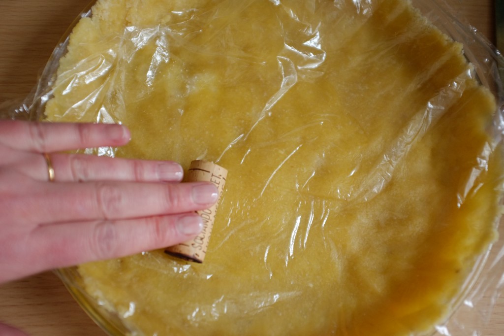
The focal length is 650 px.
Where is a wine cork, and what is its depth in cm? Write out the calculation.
Pixel: (206, 214)
Opposite edges: (191, 260), (212, 163)
Size in pixels = √((212 − 191)² + (260 − 163)²) = 99 px
Physical size ≈ 4.4 cm
Depth = focal length × physical size ÷ size in pixels = 650 × 4.4 ÷ 99 = 28.9 cm
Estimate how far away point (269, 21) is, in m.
0.338
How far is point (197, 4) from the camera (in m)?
0.335
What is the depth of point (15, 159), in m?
0.266
